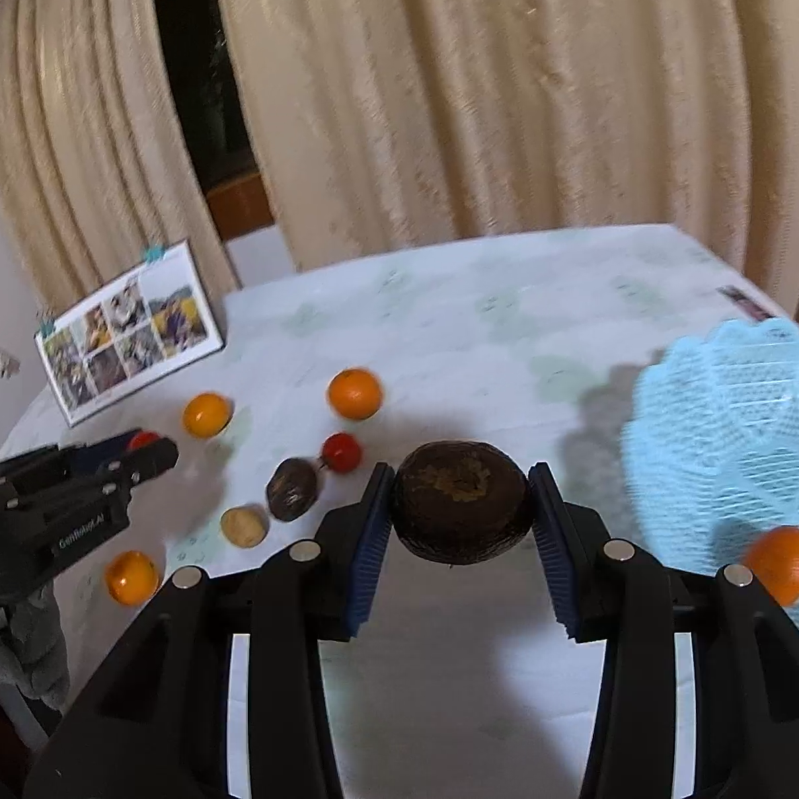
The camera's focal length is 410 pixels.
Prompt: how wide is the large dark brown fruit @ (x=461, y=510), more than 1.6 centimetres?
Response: Yep.

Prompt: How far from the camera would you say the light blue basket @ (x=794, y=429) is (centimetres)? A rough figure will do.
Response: Approximately 19 centimetres.

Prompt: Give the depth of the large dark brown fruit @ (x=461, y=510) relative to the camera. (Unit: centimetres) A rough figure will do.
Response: Approximately 10 centimetres.

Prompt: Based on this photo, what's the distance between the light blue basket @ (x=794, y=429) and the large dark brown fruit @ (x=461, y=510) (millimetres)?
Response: Approximately 227 millimetres.

